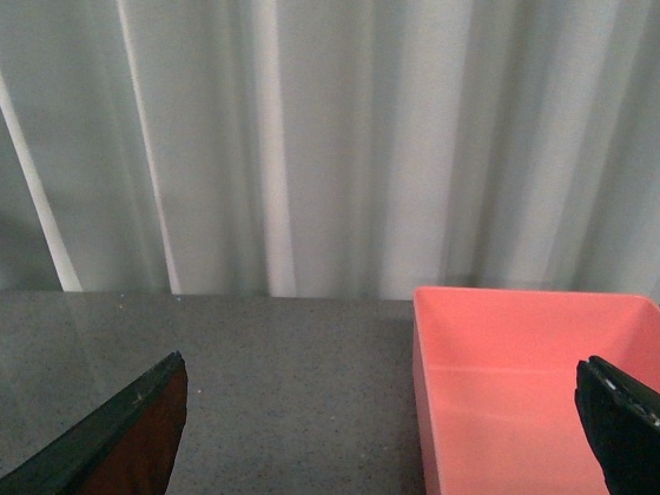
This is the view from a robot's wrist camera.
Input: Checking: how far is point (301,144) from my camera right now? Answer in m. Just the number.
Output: 0.572
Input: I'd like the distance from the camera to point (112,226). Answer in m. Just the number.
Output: 0.678
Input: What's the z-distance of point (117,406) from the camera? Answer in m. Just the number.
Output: 0.080
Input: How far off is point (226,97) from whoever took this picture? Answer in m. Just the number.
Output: 0.596
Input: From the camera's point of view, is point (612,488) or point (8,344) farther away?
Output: point (8,344)
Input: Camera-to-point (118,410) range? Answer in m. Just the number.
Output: 0.079
